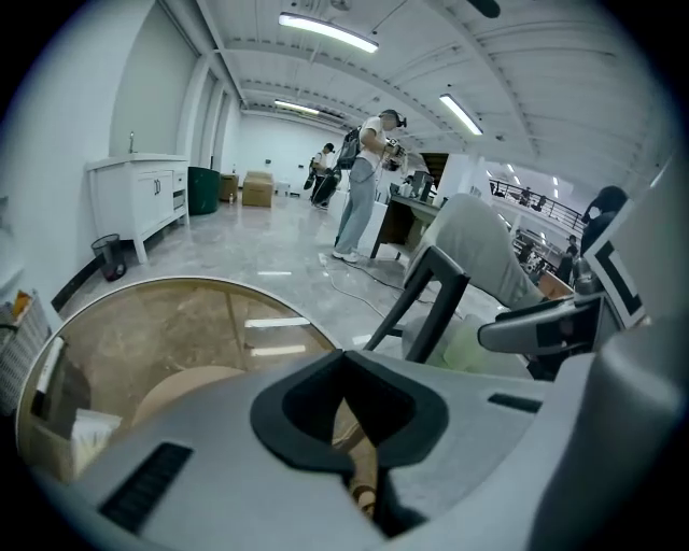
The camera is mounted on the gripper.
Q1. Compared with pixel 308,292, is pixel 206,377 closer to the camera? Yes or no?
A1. yes

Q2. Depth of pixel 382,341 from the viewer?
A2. around 83.1 centimetres

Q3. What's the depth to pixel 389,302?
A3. around 118.7 centimetres

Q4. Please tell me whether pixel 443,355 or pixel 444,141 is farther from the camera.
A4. pixel 444,141

